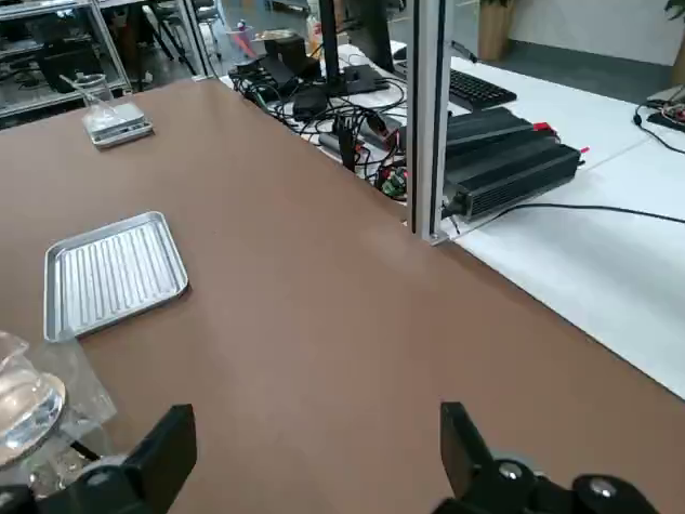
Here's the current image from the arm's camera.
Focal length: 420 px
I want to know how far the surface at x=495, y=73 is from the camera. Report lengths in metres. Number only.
1.229

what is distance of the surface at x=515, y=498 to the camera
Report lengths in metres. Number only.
0.086

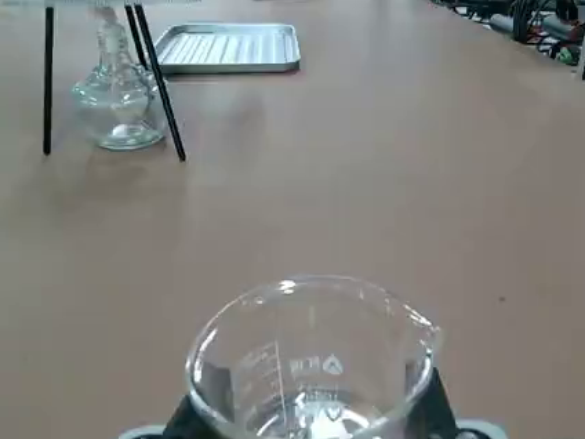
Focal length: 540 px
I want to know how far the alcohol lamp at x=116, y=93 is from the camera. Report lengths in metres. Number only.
0.447

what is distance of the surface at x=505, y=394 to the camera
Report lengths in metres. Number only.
0.223

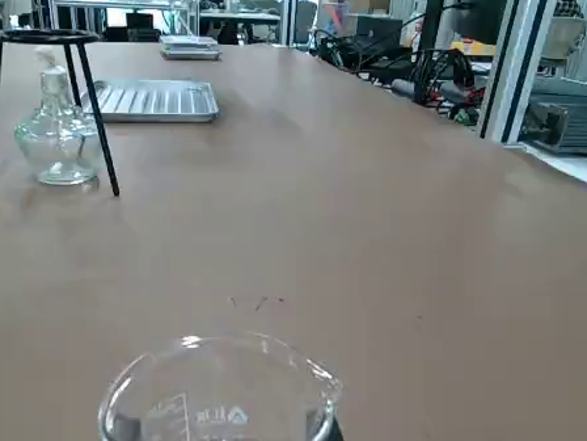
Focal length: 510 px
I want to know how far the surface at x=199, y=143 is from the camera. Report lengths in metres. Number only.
0.600

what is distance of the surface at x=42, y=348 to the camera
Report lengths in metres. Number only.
0.243

